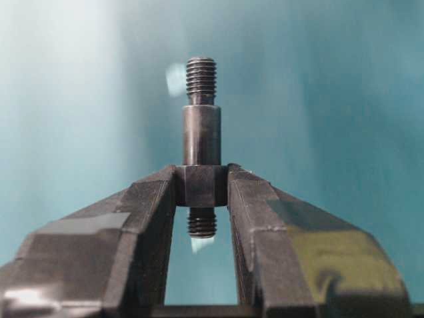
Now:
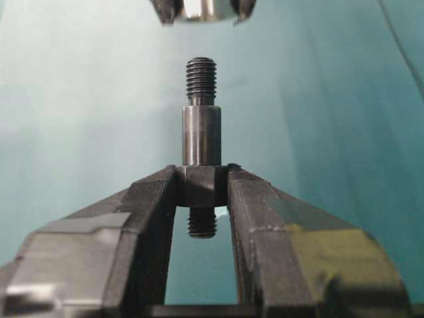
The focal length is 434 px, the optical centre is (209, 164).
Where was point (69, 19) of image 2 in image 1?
out of view
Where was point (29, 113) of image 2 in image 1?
out of view
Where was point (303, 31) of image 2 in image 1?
out of view
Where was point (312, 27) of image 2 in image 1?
out of view
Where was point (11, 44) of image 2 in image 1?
out of view
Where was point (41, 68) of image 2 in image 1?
out of view
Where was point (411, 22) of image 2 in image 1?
out of view
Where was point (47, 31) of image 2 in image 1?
out of view
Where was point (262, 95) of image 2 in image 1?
out of view
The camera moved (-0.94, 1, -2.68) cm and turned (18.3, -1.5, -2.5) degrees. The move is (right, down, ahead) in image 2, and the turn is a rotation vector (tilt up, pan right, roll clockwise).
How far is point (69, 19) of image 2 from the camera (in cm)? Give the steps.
Match in image 1: out of view, so can't triangulate
Depth ≈ 35.1 cm
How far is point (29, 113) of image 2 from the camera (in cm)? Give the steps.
Match in image 1: out of view, so can't triangulate
Depth ≈ 31.3 cm
